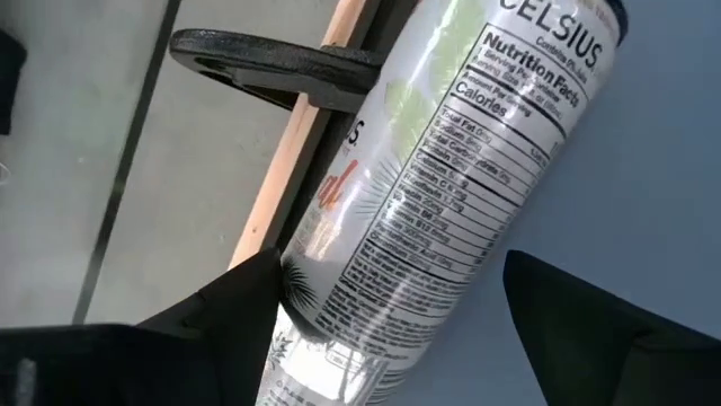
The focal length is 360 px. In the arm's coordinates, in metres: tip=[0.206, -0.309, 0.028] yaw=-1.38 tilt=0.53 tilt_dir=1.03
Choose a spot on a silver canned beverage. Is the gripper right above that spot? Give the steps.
Silver canned beverage: pixel (452, 169)
Spot straight below the gripper: (400, 264)
Gap right in the picture ≈ 0.018 m
Gap up in the picture ≈ 0.027 m
Picture right, in the arm's axes = (cos(yaw), sin(yaw)) = (cos(-1.38), sin(-1.38)) = (0.190, -0.982)
Picture up, in the arm's axes = (-sin(yaw), cos(yaw)) = (0.982, 0.190)
Move = gap right × picture right + gap up × picture up = 0.018 × (0.190, -0.982) + 0.027 × (0.982, 0.190) = (0.030, -0.013) m
Target = tip + move = (0.206, -0.309) + (0.030, -0.013) = (0.236, -0.322) m
Distance to move = √(0.030² + (-0.013)²) = 0.033 m
Lined up (within 0.02 m)? 0.033 ≥ 0.02, so no
